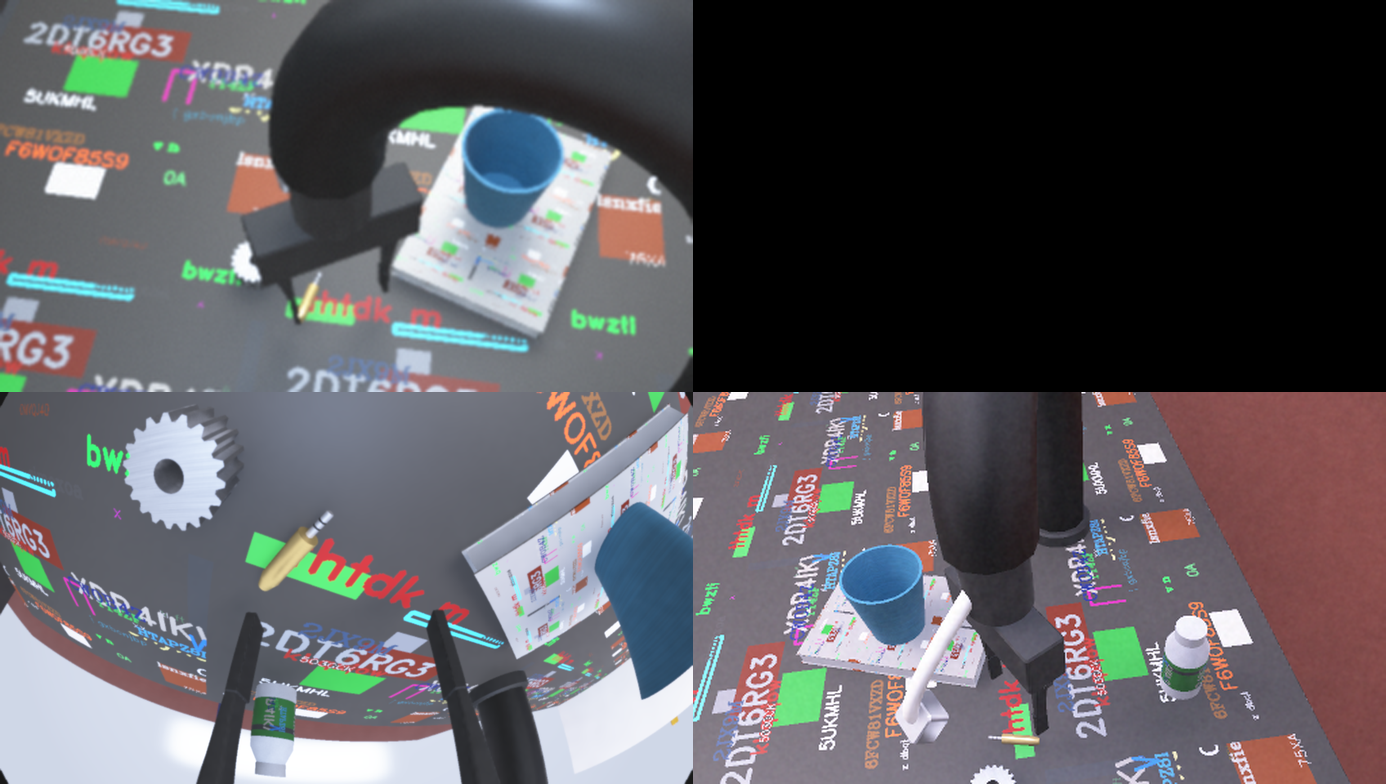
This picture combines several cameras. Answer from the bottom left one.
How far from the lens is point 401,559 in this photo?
11.3cm

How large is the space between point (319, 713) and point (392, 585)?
264 millimetres

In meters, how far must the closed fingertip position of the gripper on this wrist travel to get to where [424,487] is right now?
0.065

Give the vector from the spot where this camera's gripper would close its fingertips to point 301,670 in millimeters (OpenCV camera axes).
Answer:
(-37, 56, 92)

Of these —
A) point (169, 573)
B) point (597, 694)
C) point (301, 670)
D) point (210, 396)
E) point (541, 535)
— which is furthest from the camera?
point (597, 694)

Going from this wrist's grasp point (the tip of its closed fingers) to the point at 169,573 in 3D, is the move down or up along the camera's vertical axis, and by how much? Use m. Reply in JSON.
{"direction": "up", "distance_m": 0.023}

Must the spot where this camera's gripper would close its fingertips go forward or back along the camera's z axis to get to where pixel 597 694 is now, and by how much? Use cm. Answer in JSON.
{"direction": "forward", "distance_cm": 55.9}

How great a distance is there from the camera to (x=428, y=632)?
10.5 centimetres

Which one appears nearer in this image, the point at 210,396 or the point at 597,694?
the point at 210,396

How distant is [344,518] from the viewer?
0.096m

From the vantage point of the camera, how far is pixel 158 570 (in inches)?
4.34

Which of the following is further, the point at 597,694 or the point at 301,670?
the point at 597,694

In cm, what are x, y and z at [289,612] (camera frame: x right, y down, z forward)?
(-3.3, 1.5, 14.0)

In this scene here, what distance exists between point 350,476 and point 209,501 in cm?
5.1

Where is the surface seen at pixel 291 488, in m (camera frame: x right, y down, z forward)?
(-0.021, -0.038, 0.085)

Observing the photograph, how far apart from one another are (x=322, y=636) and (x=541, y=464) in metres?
0.160

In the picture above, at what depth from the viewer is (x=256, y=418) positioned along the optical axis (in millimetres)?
64

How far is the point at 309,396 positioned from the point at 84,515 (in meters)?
0.140

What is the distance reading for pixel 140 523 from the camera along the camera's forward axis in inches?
3.45

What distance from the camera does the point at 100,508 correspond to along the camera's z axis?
0.248ft

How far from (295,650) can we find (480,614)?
0.135 metres

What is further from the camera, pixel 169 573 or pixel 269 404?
pixel 169 573

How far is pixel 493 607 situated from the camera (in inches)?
4.57

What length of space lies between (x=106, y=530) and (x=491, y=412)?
7.55 inches

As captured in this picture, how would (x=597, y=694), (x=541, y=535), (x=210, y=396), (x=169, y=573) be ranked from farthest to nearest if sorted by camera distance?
(x=597, y=694) > (x=169, y=573) > (x=541, y=535) > (x=210, y=396)

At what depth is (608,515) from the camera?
6.8 cm

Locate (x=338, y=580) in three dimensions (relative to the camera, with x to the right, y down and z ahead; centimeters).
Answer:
(-0.4, -0.4, 12.2)
